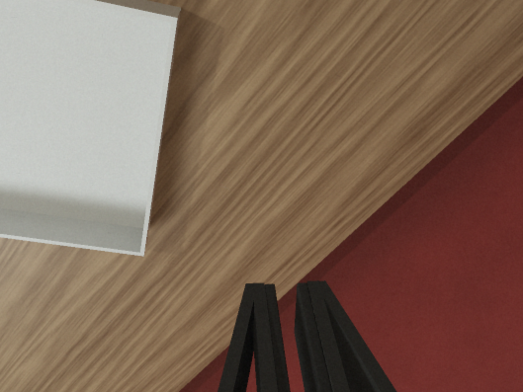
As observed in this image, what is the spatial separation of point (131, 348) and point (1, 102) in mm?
332

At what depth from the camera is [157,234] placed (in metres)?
0.492

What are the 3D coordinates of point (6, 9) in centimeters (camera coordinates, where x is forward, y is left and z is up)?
(36.0, 20.3, 14.9)

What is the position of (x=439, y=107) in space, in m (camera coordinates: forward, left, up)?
(0.442, -0.166, 0.084)

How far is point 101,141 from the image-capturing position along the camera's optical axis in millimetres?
427

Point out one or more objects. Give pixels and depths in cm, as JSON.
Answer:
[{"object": "tray", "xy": [15, 99], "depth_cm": 39.9}]

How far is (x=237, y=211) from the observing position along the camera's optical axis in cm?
48.5

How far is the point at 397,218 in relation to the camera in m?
0.535

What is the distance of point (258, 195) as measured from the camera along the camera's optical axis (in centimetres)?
47.7

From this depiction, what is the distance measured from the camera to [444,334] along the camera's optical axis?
0.410 meters

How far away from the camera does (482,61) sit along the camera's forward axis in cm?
42.2

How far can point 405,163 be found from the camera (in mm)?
472

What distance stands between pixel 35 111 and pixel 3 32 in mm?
70
